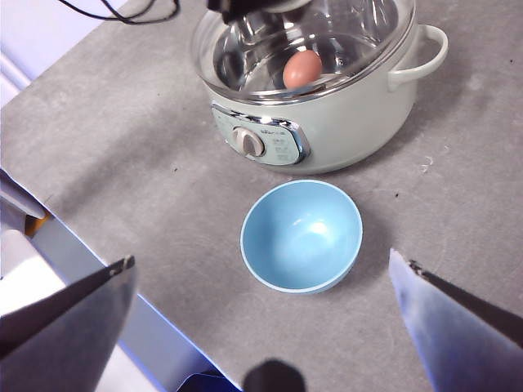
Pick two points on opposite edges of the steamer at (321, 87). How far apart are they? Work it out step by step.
Real size ~ 22.8 cm
Endpoints: (206, 87), (416, 87)
Size in the image = 416 - 206 = 210 px
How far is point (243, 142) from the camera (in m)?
0.395
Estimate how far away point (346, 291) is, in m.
0.370
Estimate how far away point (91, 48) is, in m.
0.782
